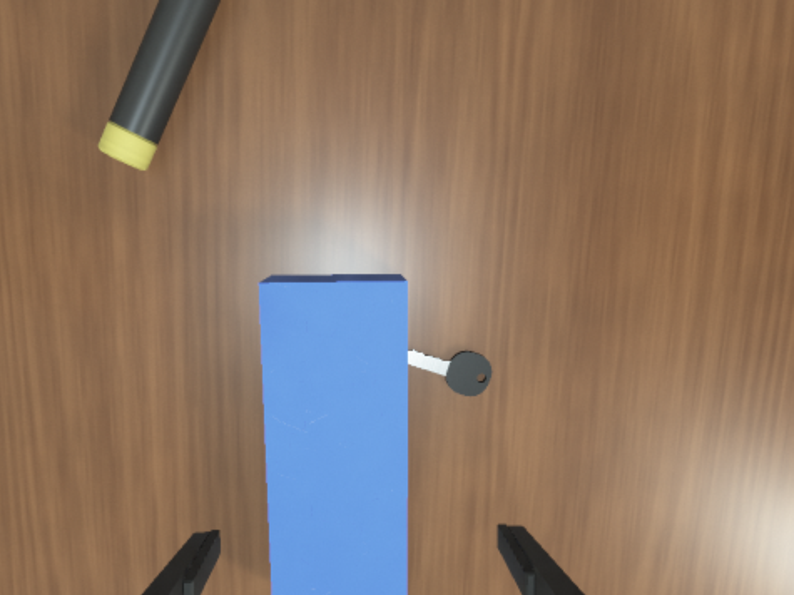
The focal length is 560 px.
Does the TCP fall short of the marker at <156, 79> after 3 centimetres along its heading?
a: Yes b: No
a
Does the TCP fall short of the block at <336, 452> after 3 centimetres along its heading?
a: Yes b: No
a
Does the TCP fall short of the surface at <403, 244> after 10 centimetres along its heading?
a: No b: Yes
a
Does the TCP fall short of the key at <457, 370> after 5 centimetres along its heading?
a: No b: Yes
b
